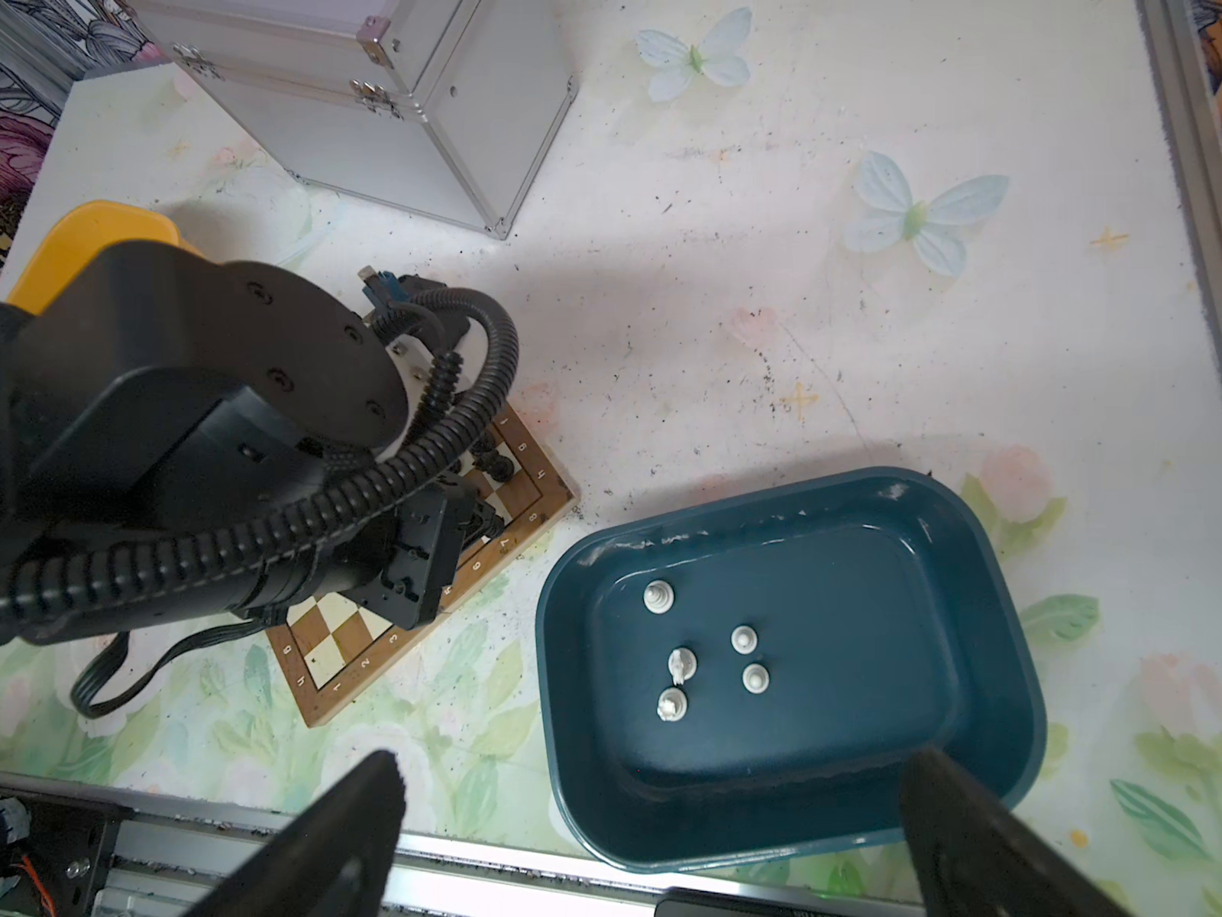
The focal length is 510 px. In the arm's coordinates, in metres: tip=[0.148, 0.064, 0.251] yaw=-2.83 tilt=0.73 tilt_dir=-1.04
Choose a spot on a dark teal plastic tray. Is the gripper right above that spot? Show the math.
Dark teal plastic tray: at (851, 562)
Spot straight below the gripper: (719, 665)
Error right in the image ≈ 0.086 m
Error up in the image ≈ 0.058 m
Image right, in the arm's axes = (cos(yaw), sin(yaw)) = (cos(-2.83), sin(-2.83)) = (-0.952, -0.307)
Image up, in the arm's axes = (-sin(yaw), cos(yaw)) = (0.307, -0.952)
Move = error right × image right + error up × image up = 0.086 × (-0.952, -0.307) + 0.058 × (0.307, -0.952) = (-0.064, -0.082) m
Target = tip + move = (0.148, 0.064) + (-0.064, -0.082) = (0.084, -0.018) m
Length of the move = √((-0.064)² + (-0.082)²) = 0.104 m
Lined up (within 0.02 m)? 0.104 ≥ 0.02, so no
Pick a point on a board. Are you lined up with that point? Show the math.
Board: at (337, 644)
Spot straight below the gripper: (719, 665)
Error right in the image ≈ -0.271 m
Error up in the image ≈ 0.011 m
Image right, in the arm's axes = (cos(yaw), sin(yaw)) = (cos(-2.83), sin(-2.83)) = (-0.952, -0.307)
Image up, in the arm's axes = (-sin(yaw), cos(yaw)) = (0.307, -0.952)
Move = error right × image right + error up × image up = -0.271 × (-0.952, -0.307) + 0.011 × (0.307, -0.952) = (0.261, 0.073) m
Target = tip + move = (0.148, 0.064) + (0.261, 0.073) = (0.409, 0.137) m
Length of the move = √(0.261² + 0.073²) = 0.271 m
Lined up (within 0.02 m)? 0.271 ≥ 0.02, so no
